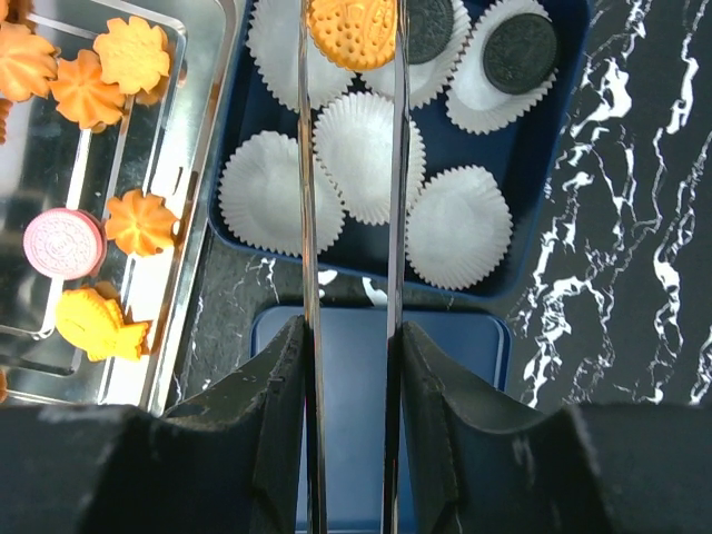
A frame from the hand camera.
The difference in camera distance, the spot at (x=354, y=327) minus the spot at (x=265, y=513), is 240 mm.
The difference in camera distance, the spot at (x=611, y=248) minus the spot at (x=125, y=47), is 69 mm.
The difference in camera distance, the spot at (x=23, y=391) minus the spot at (x=673, y=414), is 261 mm.
Seen from the camera, the spot at (x=63, y=340) lies at a depth of 290 mm.
